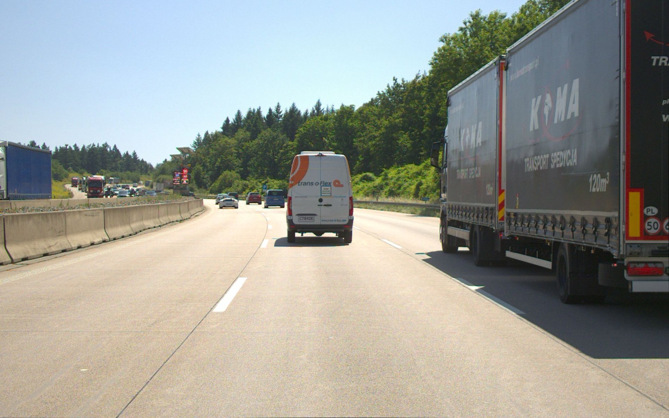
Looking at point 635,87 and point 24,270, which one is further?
point 24,270

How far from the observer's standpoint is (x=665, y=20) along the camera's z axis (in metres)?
12.0

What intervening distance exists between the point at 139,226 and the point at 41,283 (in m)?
22.5

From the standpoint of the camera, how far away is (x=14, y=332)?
42.8 feet

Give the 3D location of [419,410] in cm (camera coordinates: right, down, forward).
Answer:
(63, 147, 857)

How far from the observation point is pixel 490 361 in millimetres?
11027

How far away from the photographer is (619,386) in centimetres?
974

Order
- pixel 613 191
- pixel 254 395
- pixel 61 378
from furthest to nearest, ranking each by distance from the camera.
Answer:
pixel 613 191
pixel 61 378
pixel 254 395

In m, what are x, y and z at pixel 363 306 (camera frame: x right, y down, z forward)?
(0.43, 1.39, 16.51)

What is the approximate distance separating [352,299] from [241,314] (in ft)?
8.60

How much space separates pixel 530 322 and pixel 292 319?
292 centimetres

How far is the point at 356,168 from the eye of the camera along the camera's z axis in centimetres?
3335

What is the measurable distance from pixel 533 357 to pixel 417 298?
6.40 meters

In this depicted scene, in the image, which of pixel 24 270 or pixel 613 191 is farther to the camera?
pixel 24 270

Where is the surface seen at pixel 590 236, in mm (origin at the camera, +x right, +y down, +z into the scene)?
(3248, 398, 15032)

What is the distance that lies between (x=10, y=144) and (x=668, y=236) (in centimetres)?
5365

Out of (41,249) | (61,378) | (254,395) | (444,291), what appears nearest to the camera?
(254,395)

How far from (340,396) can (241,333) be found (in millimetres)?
4091

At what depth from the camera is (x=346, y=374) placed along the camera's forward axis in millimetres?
10230

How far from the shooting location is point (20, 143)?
62.4 m

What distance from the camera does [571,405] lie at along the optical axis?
28.9 ft

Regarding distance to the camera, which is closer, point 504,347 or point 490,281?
point 504,347

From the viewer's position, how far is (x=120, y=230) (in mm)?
37807
